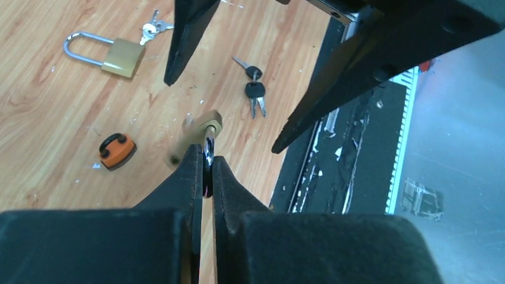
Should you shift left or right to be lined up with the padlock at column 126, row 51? left
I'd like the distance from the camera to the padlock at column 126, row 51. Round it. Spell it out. forty-four centimetres
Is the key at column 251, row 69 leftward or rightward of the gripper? right
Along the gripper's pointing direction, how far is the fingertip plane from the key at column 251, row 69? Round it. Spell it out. twenty-seven centimetres
